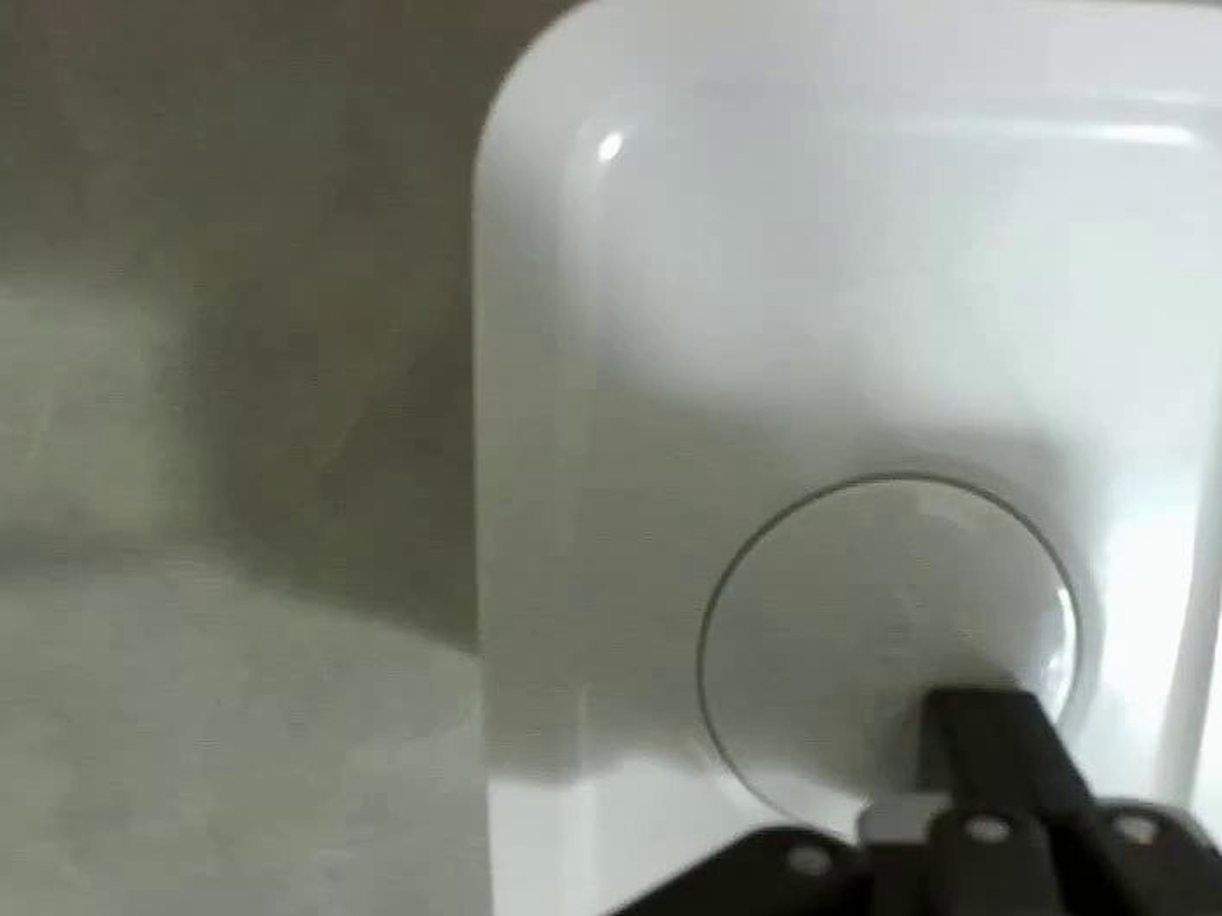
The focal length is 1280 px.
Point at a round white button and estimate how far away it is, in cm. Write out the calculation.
Position in the image: (890, 597)
Endpoints: (712, 731), (1045, 545)
Apparent span = √((1045 − 712)² + (731 − 545)²) = 381 px
True span ≈ 5.2 cm
Depth = focal length × true span / apparent span = 1280 × 5.2 / 381 = 17.5 cm
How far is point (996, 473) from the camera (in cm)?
16.7
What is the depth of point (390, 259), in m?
0.295
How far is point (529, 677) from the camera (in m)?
0.171
